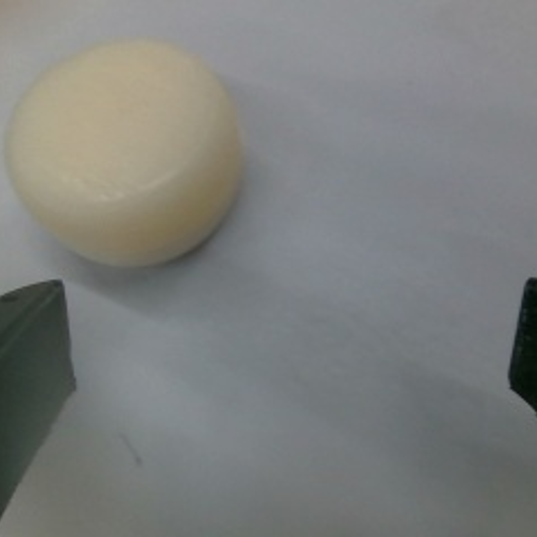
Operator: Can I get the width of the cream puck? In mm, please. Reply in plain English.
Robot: Looks like 62 mm.
